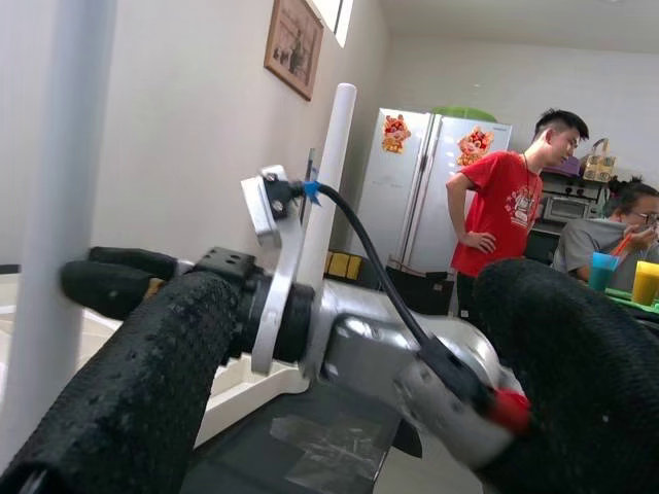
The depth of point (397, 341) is 23.0 cm.
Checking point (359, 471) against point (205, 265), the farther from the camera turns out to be point (359, 471).
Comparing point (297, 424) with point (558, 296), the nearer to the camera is point (558, 296).
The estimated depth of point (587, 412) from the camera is 6.8 cm.
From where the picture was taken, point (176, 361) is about 6.9 cm away.
